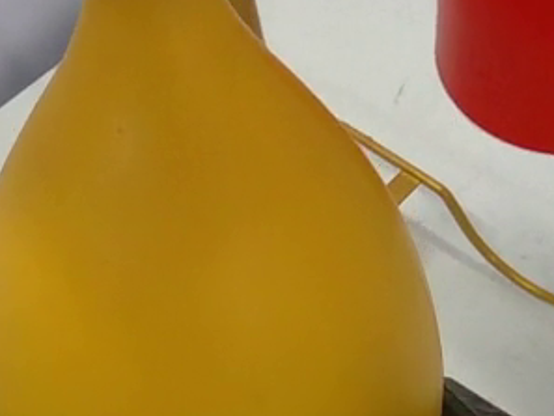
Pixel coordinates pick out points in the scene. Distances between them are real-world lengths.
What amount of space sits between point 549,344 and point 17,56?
0.38m

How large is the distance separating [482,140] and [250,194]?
0.39m

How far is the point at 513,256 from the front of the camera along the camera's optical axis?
41.0cm

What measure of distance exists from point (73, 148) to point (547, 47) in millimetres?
158

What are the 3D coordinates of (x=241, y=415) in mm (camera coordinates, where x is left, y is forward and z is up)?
(4, 85, -22)

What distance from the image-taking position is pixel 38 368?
0.09 m

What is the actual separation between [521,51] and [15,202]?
0.16 meters

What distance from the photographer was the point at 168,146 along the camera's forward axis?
0.08 m

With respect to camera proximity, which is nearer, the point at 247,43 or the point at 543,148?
the point at 247,43

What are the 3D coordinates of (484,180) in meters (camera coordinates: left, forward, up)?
(-0.108, 0.438, 0.014)

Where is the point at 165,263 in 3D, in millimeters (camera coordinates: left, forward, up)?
(12, 83, -6)

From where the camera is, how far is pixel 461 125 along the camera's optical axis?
1.513 ft

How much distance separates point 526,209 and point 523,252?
0.03m

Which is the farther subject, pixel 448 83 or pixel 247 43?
pixel 448 83

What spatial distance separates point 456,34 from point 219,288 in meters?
0.17

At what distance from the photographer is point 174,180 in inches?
3.27

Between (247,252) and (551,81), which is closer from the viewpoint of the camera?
(247,252)

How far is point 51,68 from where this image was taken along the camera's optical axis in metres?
0.57

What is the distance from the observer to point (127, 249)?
83mm

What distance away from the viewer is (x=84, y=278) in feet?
0.27

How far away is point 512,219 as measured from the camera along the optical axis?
0.42 meters

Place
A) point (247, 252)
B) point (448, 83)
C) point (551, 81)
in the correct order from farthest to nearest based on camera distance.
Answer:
point (448, 83)
point (551, 81)
point (247, 252)

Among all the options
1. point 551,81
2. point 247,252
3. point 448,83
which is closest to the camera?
point 247,252
